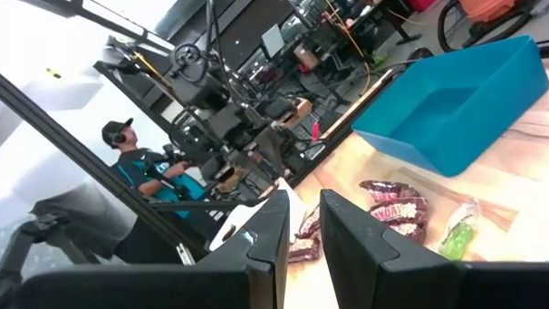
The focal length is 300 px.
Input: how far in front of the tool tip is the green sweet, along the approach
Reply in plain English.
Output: The forward offset of the green sweet from the gripper's fingertips along the tool axis is 13.9 centimeters.
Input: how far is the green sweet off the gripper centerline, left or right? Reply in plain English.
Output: The sideways correction needed to align the end effector with the green sweet is 15.2 centimeters right.
